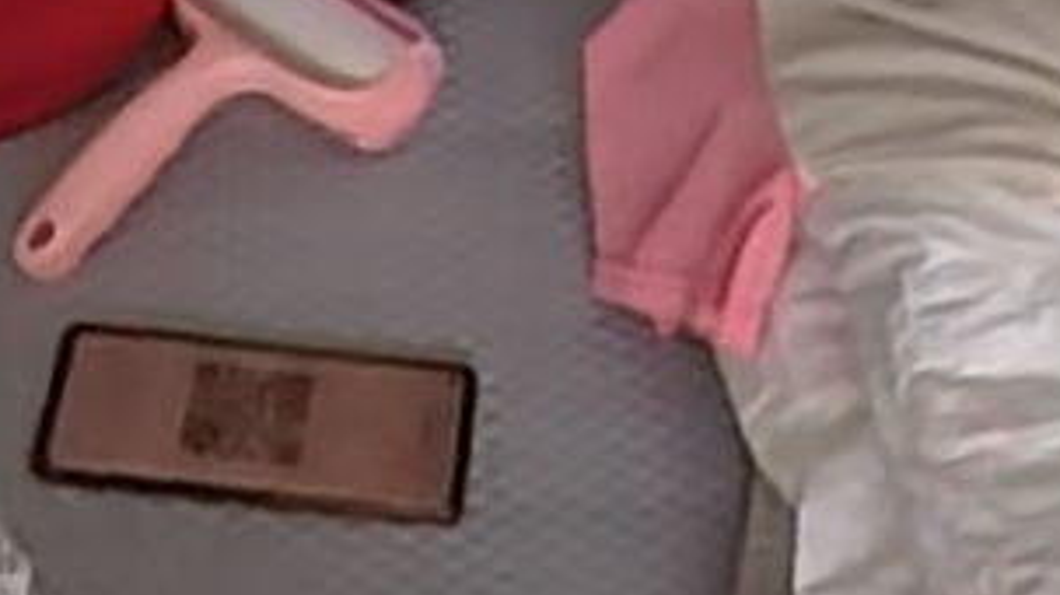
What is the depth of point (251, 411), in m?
0.983
